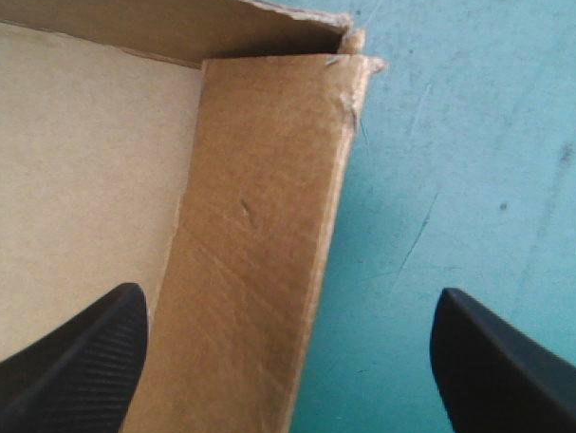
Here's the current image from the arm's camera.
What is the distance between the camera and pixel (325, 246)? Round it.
12 cm
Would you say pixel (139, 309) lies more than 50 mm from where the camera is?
Yep
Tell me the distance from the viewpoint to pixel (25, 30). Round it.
23 cm
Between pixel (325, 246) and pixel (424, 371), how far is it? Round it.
15 cm
